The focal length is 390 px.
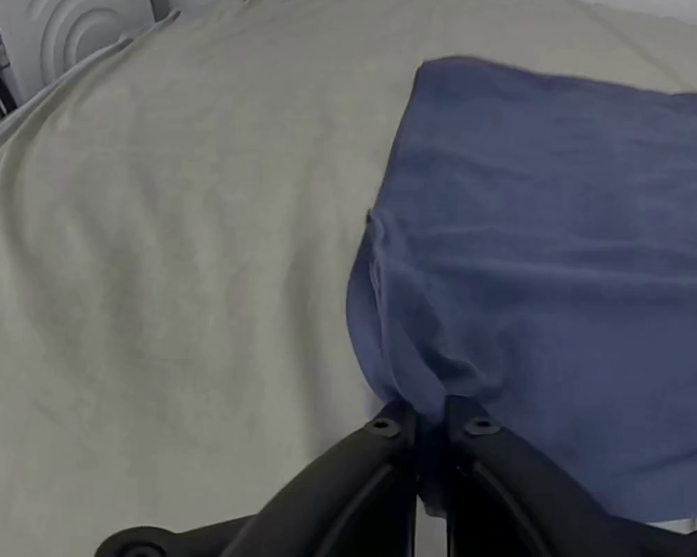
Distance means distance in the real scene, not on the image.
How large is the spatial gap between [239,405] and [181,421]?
0.03 metres

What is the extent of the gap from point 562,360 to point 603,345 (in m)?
0.02

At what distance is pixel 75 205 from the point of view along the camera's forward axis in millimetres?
276

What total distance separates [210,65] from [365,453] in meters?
0.51

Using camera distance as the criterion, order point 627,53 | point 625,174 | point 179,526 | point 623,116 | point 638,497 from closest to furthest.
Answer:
point 638,497 → point 179,526 → point 625,174 → point 623,116 → point 627,53

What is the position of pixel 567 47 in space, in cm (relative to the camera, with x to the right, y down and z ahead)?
(26.2, -28.4, 37.5)

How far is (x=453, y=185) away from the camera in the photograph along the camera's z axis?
0.22m

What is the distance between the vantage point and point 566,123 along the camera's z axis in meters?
0.24

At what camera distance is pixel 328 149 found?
26.6 centimetres

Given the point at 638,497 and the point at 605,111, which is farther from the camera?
the point at 605,111

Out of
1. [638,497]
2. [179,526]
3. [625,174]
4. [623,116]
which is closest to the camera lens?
[638,497]

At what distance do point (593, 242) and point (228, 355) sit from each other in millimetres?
186

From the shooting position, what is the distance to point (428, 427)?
3.83 inches

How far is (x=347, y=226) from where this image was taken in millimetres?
212

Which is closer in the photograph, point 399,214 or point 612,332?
point 612,332

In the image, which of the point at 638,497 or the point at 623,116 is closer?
the point at 638,497

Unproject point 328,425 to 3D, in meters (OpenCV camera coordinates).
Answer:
(-0.009, 0.056, 0.146)

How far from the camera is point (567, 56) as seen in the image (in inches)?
13.80

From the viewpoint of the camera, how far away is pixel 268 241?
8.43 inches

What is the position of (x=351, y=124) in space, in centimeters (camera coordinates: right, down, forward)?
(0.0, -11.6, 28.4)

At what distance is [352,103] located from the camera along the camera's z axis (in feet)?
1.01

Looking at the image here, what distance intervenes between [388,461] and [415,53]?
419 millimetres

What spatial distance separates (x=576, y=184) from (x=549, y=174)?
0.061ft
